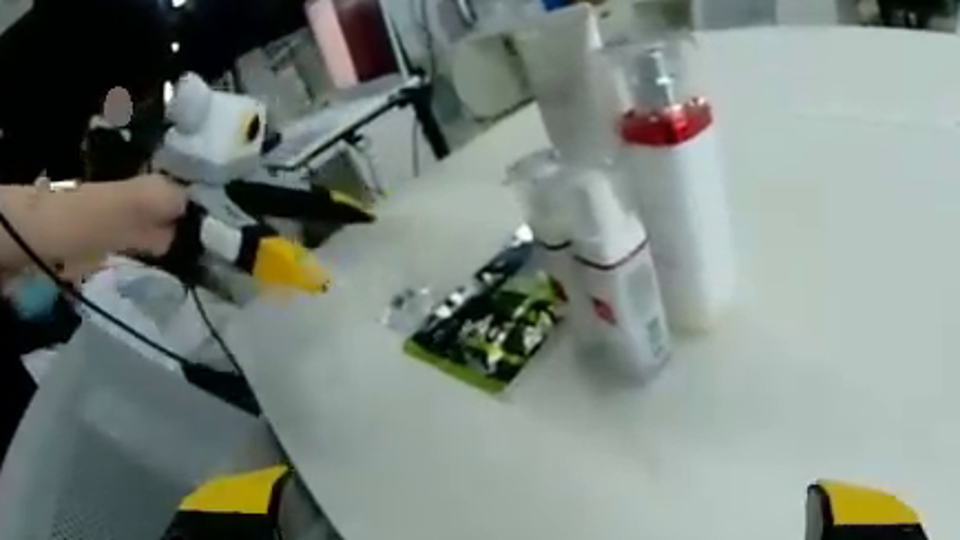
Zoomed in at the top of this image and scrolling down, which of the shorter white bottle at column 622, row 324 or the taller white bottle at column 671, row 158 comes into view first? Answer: the taller white bottle
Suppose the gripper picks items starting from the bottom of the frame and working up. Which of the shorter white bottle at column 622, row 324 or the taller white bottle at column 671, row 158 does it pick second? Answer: the taller white bottle
